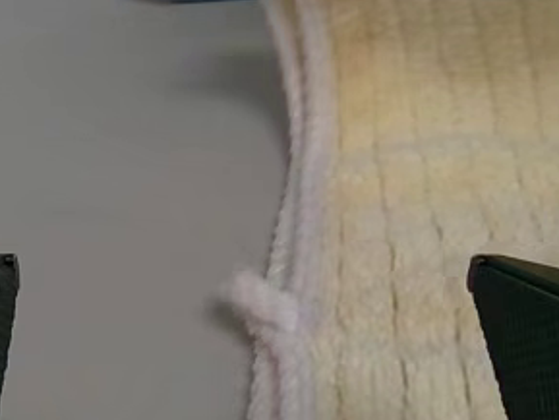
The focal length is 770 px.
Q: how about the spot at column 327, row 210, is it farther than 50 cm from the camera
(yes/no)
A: No
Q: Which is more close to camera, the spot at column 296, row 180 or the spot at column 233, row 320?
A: The spot at column 233, row 320
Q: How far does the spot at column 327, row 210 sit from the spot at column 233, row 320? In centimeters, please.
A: 5.1 cm
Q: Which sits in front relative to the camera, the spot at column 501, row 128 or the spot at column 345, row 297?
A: The spot at column 345, row 297
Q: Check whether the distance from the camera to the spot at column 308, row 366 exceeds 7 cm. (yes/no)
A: Yes
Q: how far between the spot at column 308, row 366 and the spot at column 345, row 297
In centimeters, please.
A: 2.5 cm
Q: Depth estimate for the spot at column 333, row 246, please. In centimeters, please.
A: 20.5 cm
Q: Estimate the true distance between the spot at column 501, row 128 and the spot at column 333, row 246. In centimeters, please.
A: 7.6 cm
